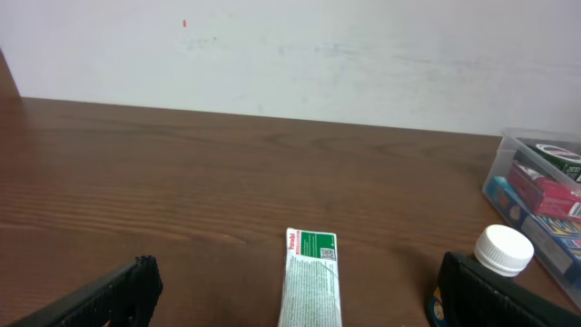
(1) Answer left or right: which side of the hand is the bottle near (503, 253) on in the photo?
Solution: Right.
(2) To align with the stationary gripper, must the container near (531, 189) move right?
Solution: No.
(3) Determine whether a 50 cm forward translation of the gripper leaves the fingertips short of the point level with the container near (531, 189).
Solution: No.
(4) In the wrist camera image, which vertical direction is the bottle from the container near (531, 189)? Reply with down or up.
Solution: Down.
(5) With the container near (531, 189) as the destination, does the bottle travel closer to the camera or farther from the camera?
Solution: Farther.
